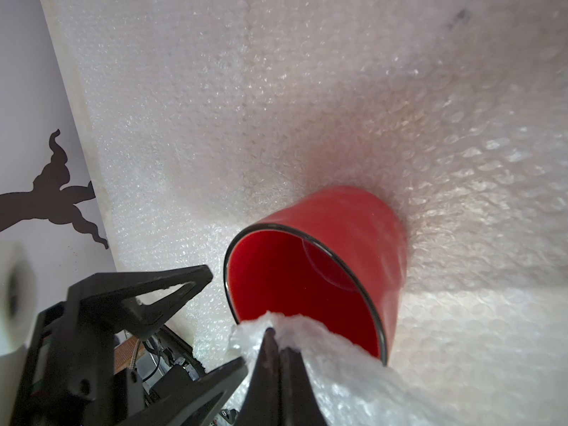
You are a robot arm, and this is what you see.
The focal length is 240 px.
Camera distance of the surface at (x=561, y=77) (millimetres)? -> 104
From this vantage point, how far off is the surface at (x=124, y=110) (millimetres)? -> 291
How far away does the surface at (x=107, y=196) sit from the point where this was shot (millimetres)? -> 420
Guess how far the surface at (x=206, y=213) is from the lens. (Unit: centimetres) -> 27.1
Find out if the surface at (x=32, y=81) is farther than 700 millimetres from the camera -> No.
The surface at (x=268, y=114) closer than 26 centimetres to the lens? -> Yes.
